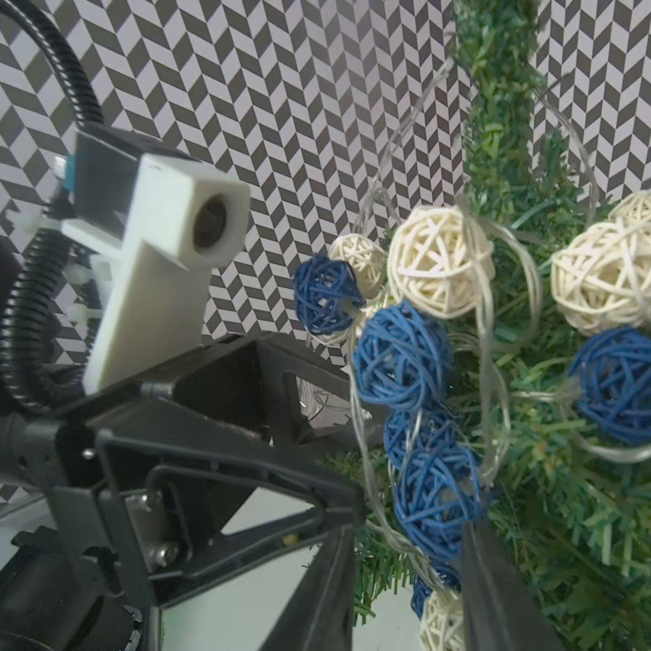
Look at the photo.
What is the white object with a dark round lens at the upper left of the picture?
It looks like a small camera in a white housing, mounted on a robot arm.

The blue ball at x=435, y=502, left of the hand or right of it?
right

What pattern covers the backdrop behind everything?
A zigzag, herringbone-like geometric pattern

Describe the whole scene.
A black robot gripper with a white camera unit reaches in from the left toward an artificial evergreen. Blue and cream woven balls on a clear-wired string hang over the green branches. Behind them is a backdrop with a dark and light geometric pattern, and the tips of another gripper show at the bottom edge.

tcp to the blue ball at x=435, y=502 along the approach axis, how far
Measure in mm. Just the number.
6

